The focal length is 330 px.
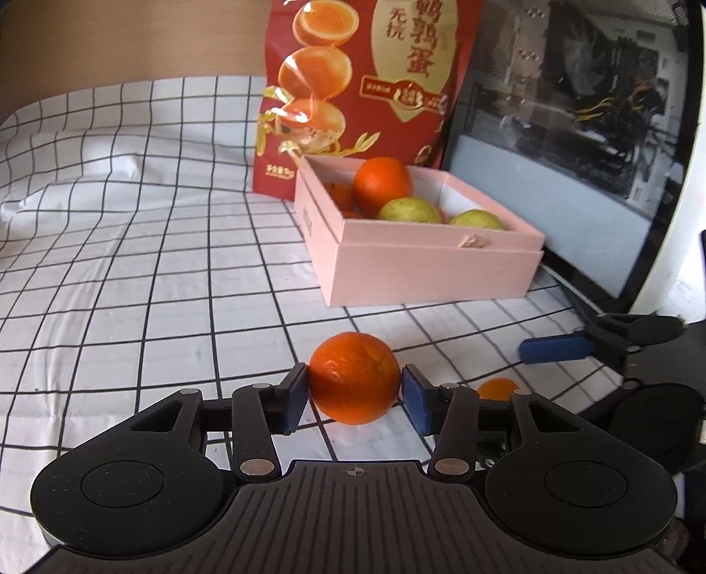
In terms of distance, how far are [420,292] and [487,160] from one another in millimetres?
256

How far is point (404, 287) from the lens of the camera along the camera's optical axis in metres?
0.244

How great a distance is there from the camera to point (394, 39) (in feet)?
1.009

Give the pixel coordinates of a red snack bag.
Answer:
[366,88]

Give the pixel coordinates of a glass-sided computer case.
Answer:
[573,132]

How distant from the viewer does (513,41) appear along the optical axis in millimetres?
319

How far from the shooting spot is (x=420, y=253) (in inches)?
9.02

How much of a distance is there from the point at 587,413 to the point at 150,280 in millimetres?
293

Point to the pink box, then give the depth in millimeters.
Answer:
[423,274], 242 millimeters

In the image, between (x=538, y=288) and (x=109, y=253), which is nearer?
(x=109, y=253)

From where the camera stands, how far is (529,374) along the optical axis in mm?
207

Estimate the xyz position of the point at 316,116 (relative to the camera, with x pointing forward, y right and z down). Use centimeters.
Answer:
(34.8, -4.4, -20.5)

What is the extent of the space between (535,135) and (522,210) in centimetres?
13.0

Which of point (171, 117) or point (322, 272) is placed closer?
point (322, 272)

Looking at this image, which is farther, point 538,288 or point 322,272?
point 538,288

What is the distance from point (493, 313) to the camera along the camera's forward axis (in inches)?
10.46

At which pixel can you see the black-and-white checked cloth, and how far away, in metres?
(132, 265), 0.239 metres

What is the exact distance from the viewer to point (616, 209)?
0.759 ft

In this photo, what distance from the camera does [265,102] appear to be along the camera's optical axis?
0.353 m

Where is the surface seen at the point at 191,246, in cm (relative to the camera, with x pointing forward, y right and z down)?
(27.8, -15.0, -4.1)

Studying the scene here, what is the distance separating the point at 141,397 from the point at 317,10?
0.418 meters
